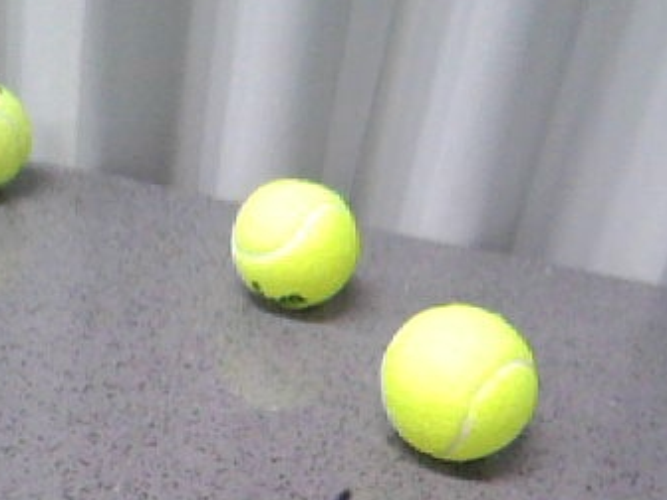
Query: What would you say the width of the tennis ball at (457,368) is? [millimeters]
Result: 66 mm
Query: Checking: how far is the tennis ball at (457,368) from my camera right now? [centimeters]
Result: 39.8 cm
